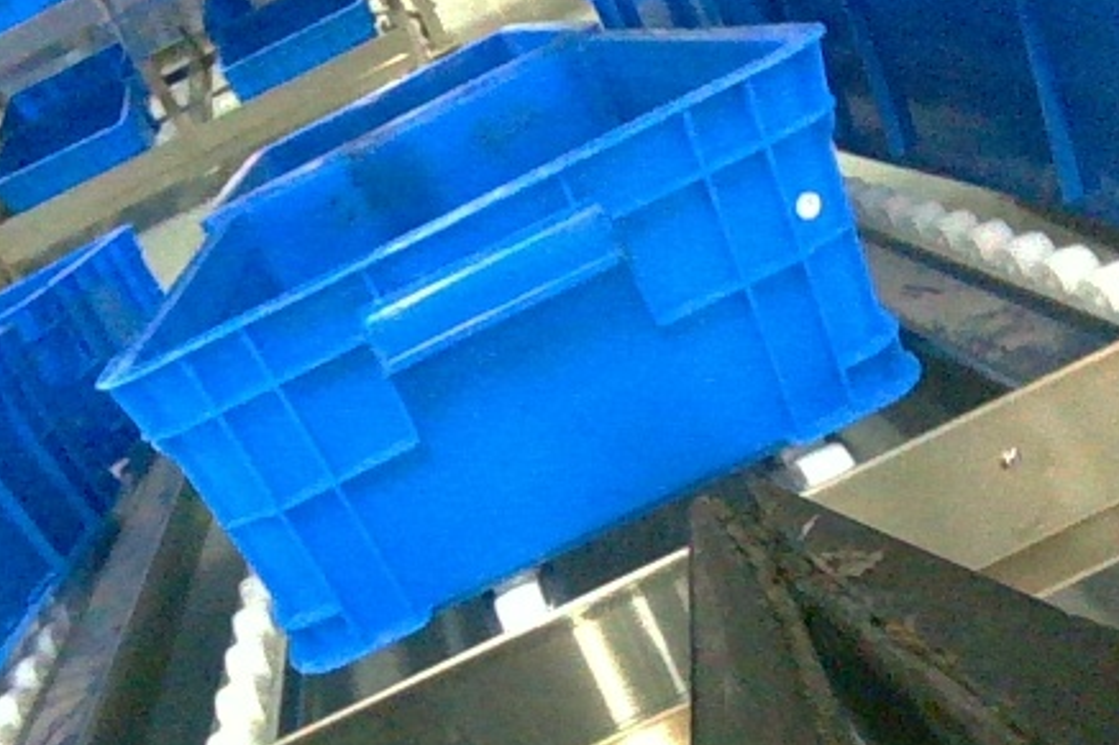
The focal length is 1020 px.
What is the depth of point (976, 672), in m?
0.066
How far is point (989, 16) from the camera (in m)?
0.504
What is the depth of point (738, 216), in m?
0.410
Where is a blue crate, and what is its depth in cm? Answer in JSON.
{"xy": [413, 364], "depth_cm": 39.7}
